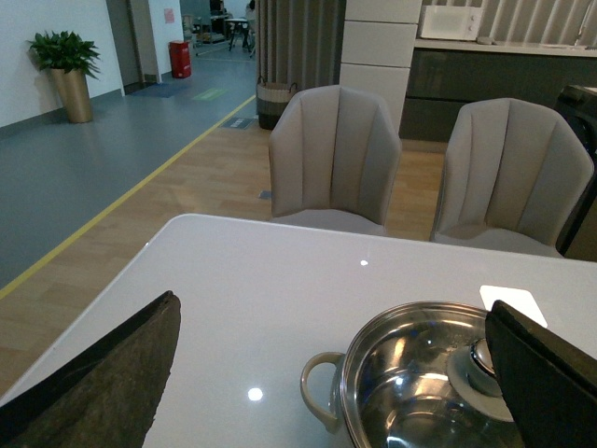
Prompt: Looking at the gripper, is the pot at (422,366) off to its left or its right? Answer in a sentence.
Response: Horizontally, the pot at (422,366) is offset from the gripper to the right.

Prompt: How far forward is the pot at (422,366), measured from the fingertips along where the gripper points? A rough figure will do. Answer in a sentence.
Response: Along the gripper's pointing direction, the pot at (422,366) lies ahead of the fingertips by 20cm.

